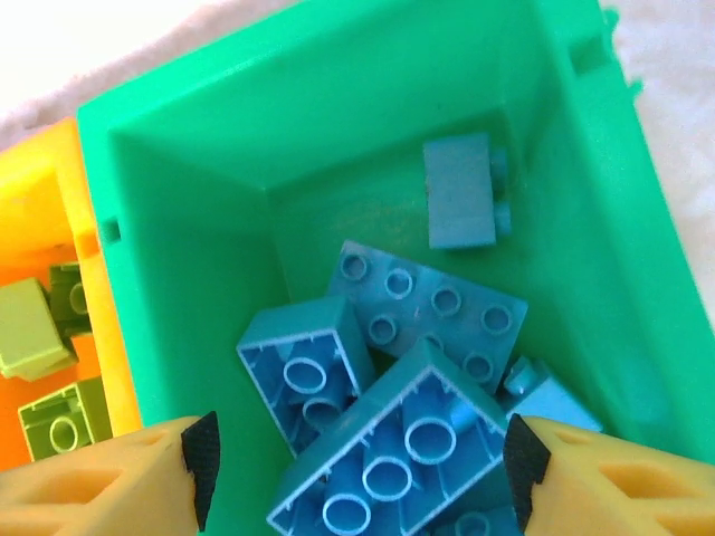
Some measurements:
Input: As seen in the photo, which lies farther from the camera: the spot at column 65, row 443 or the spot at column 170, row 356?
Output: the spot at column 65, row 443
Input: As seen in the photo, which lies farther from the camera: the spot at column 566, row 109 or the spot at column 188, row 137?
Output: the spot at column 188, row 137
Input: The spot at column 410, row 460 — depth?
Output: approximately 4.6 inches
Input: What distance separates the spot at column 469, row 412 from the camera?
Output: approximately 4.5 inches
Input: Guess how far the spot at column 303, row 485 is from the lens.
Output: approximately 4.5 inches
